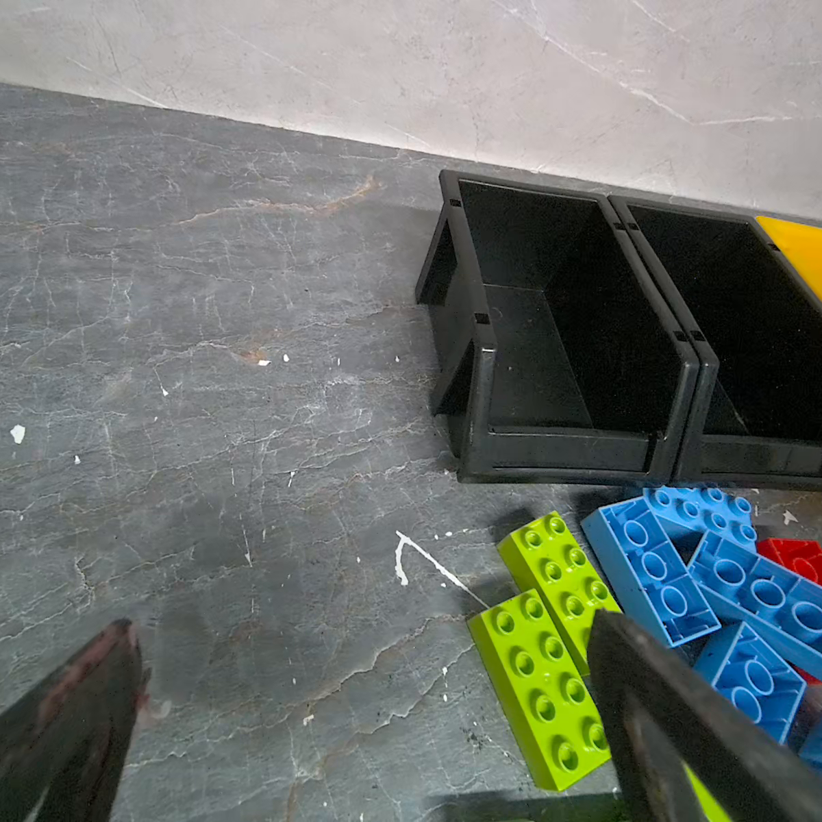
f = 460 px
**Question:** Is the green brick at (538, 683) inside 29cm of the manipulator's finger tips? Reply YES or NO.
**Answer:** YES.

